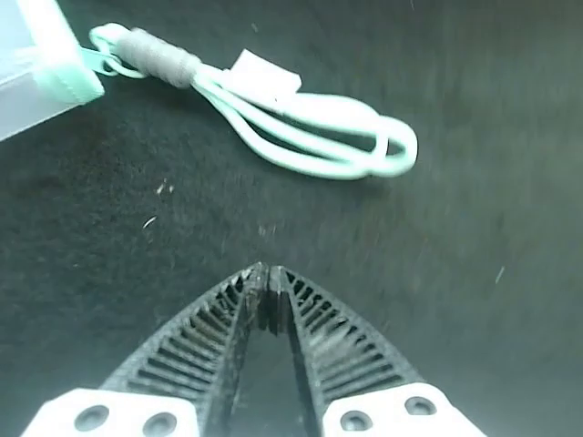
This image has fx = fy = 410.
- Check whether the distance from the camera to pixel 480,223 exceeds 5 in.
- Yep
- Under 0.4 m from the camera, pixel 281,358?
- Yep
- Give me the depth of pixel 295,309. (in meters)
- 0.112 m
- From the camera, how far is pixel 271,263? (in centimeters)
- 17.8 cm
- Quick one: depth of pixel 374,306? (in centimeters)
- 17.6 cm
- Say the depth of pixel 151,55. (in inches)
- 7.4 in
